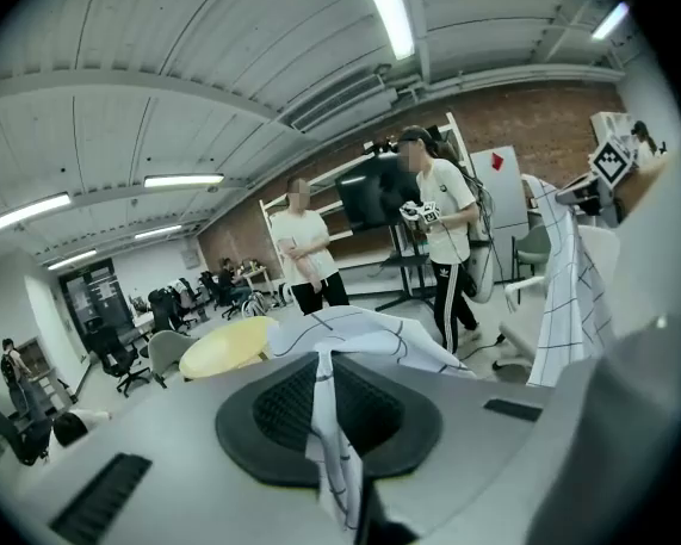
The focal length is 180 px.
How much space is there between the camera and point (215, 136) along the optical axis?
163.2cm

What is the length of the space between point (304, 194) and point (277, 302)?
2636 millimetres

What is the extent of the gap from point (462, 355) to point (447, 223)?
101.2cm

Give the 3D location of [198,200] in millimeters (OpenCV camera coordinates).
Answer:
(-3111, -1591, 3081)

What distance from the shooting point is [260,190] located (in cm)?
334.8

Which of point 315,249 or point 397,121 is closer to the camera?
point 315,249

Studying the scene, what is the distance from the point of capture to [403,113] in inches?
77.60

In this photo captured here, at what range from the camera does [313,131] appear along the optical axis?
208.7 centimetres

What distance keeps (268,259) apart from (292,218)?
9.532ft

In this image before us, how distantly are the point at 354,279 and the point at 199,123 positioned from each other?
3140 mm

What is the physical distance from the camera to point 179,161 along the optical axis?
168.8 cm

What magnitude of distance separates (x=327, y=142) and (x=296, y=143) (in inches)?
22.72

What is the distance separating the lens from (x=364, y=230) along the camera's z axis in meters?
2.03

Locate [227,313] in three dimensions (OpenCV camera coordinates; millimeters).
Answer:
(-2523, 940, 3517)

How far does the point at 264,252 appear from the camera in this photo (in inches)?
154.18

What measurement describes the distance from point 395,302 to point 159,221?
5187 mm

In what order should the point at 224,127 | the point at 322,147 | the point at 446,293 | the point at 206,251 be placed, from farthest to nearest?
1. the point at 206,251
2. the point at 322,147
3. the point at 224,127
4. the point at 446,293

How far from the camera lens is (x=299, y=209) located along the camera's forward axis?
133.7 centimetres

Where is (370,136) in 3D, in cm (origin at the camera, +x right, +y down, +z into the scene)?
(48.9, -201.5, 228.0)

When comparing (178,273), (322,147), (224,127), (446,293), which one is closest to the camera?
(446,293)

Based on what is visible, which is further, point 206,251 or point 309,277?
point 206,251

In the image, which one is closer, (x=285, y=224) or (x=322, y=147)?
(x=285, y=224)

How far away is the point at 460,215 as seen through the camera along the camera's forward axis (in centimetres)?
81.7
